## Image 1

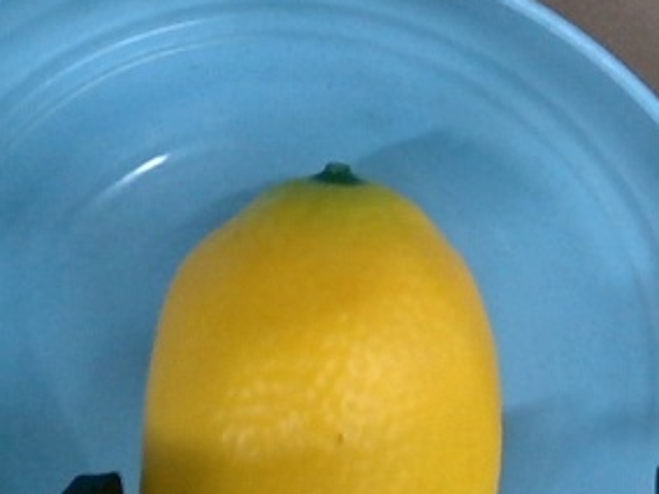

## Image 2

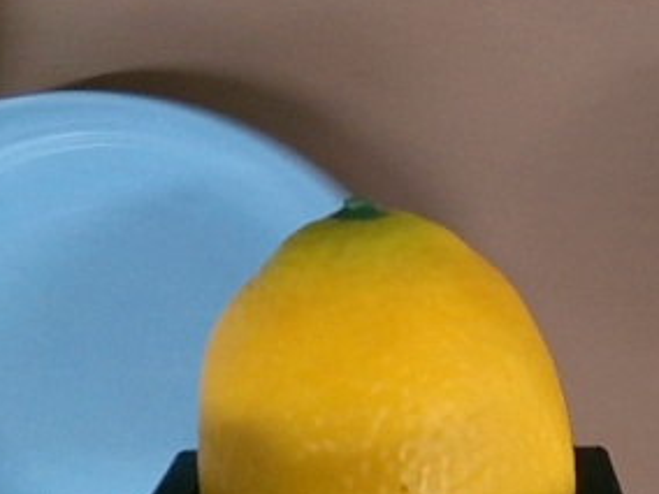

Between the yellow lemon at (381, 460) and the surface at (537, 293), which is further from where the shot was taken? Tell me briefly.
Looks like the surface at (537, 293).
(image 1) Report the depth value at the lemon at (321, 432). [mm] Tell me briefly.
139 millimetres.
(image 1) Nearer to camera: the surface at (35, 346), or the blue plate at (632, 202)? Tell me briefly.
That's the blue plate at (632, 202).
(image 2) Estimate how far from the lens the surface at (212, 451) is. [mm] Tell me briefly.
The surface at (212, 451) sits about 145 millimetres away.
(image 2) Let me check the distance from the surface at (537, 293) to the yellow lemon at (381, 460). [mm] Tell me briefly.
I'd say 167 millimetres.
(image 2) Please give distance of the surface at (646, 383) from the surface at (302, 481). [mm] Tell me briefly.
I get 195 millimetres.
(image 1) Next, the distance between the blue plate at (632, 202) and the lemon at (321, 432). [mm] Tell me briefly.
72 millimetres
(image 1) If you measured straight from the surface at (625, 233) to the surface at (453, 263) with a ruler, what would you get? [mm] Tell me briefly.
36 millimetres
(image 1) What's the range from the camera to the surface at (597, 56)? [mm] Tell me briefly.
Roughly 151 millimetres from the viewpoint.
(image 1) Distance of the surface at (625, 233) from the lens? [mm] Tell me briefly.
Looks like 166 millimetres.
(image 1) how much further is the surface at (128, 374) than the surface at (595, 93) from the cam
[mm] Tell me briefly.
Roughly 42 millimetres.
